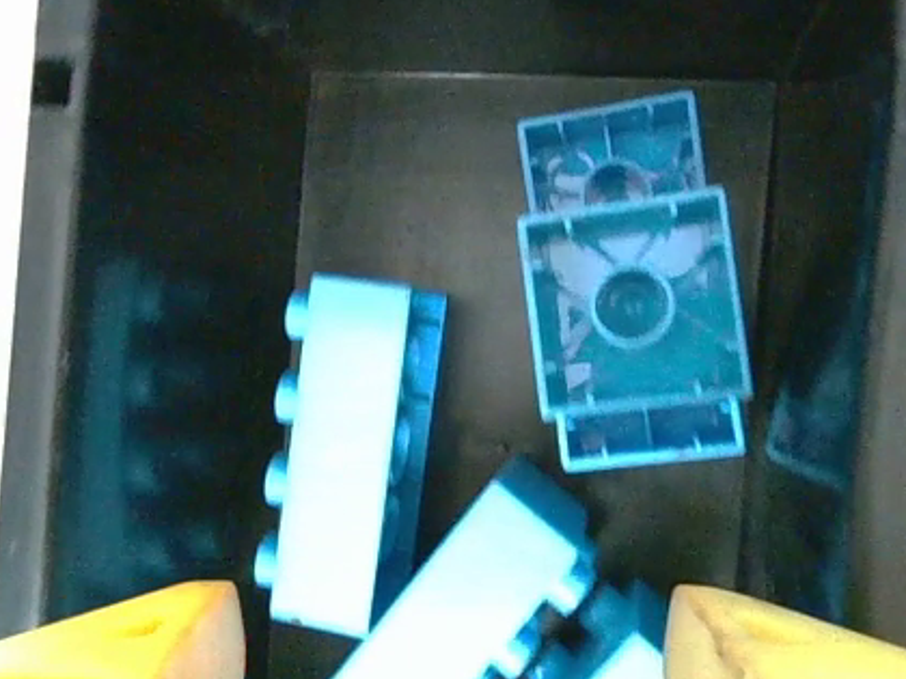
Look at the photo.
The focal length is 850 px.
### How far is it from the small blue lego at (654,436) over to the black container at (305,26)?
0.099m.

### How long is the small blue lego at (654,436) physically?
0.031m.

